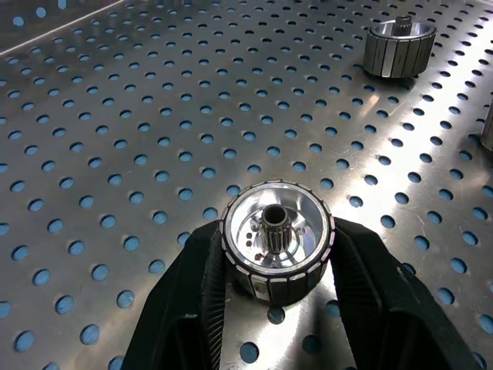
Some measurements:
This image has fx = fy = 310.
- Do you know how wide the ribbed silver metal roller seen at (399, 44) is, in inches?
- 1.5 in
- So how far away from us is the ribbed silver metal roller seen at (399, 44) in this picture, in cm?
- 17.9 cm
